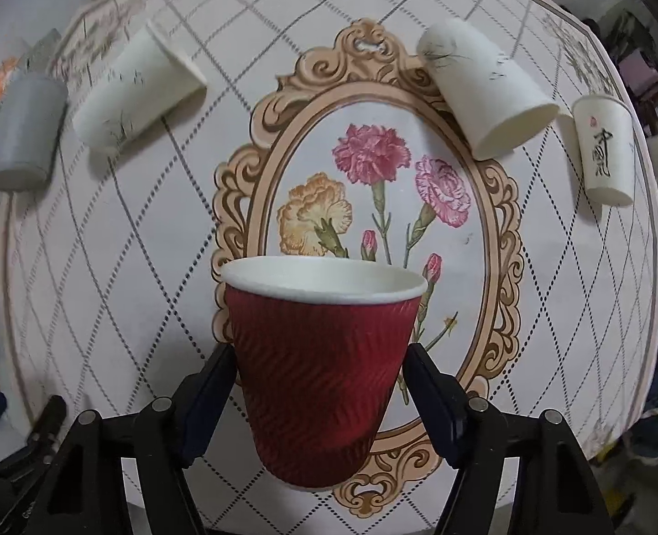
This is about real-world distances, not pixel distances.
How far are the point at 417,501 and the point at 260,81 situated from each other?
34.7cm

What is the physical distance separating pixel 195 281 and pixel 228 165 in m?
0.076

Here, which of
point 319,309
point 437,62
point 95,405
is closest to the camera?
point 319,309

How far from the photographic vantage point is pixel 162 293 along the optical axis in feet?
0.531

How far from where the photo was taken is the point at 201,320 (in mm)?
162

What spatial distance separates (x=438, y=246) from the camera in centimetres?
16.6

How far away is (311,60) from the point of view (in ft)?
0.539

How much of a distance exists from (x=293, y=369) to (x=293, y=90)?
17.3 centimetres

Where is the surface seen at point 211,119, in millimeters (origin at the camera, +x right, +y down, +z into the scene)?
(-80, -102, 163)

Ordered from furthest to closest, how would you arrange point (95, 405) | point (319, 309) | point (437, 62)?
point (95, 405) > point (437, 62) > point (319, 309)

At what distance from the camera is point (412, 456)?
0.165 metres

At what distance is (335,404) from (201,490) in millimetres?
193

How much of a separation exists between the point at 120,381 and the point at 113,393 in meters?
0.017

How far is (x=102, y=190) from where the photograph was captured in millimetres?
161

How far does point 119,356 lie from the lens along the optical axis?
0.161 meters

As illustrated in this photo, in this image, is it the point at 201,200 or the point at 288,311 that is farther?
the point at 201,200

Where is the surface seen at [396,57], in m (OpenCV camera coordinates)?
(0.053, -0.159, 0.166)

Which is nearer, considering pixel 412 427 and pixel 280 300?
pixel 280 300

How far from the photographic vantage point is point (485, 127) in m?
0.122

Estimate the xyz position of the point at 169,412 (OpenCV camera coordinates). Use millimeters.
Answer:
(-44, 40, 61)

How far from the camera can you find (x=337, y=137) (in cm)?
16.4

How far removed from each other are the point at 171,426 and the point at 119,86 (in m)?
0.180

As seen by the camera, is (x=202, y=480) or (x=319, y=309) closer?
(x=319, y=309)
